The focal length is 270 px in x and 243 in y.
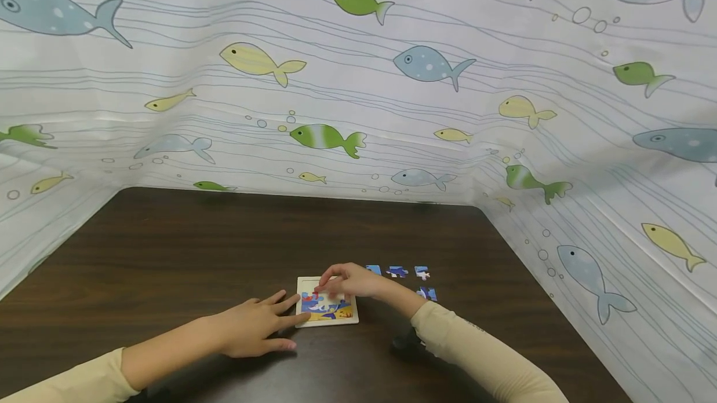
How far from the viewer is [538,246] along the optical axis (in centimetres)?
64.0

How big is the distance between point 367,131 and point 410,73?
0.156 meters

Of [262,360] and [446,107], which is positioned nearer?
[262,360]

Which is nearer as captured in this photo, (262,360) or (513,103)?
(262,360)

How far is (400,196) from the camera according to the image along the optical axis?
0.766 m

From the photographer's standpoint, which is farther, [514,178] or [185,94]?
[514,178]

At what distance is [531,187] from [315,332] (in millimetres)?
607

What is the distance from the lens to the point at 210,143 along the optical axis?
1.979ft

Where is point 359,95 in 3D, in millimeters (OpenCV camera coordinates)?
(2, -241, 547)

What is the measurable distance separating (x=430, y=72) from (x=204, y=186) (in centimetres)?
60.6

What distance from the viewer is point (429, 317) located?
0.392 m

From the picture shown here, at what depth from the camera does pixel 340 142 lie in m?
0.630

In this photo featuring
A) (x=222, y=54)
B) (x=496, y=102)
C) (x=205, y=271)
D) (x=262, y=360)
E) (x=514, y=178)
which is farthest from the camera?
(x=514, y=178)

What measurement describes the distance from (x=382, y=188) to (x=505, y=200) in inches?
13.63

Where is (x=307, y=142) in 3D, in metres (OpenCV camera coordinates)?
(-0.118, -0.152, 0.624)

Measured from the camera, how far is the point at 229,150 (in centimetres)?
62.1

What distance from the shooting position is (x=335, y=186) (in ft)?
2.335

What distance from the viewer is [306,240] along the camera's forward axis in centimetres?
65.3

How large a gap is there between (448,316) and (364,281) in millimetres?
139

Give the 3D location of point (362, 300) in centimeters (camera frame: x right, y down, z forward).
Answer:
(0.7, 21.0, 51.5)

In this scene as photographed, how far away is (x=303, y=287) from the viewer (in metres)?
0.521

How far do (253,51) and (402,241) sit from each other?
55.0 cm

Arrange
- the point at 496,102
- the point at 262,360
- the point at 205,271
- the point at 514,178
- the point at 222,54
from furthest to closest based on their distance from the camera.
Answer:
the point at 514,178
the point at 496,102
the point at 205,271
the point at 222,54
the point at 262,360
